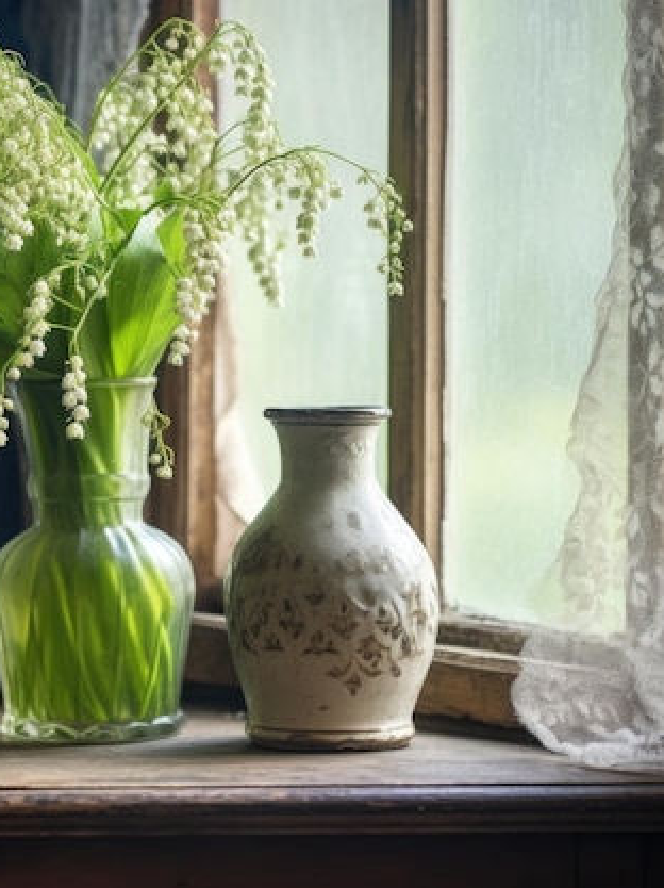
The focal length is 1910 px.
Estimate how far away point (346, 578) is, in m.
1.743
